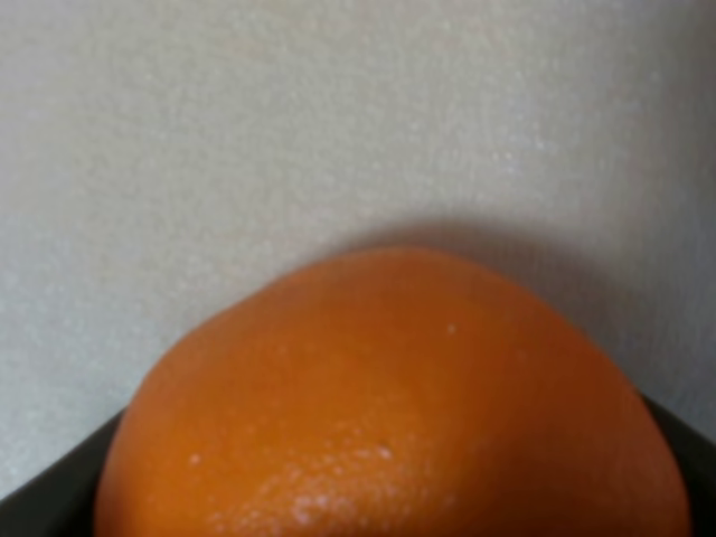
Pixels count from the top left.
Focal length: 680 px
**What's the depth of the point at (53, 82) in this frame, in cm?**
roughly 10.0 cm

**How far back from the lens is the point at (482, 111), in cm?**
roughly 9.8 cm

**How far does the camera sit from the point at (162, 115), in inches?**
roughly 3.9 in

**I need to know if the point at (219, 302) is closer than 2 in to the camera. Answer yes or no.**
no

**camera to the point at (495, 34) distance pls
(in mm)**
roughly 95 mm

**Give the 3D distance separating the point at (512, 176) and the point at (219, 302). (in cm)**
roughly 4.8 cm

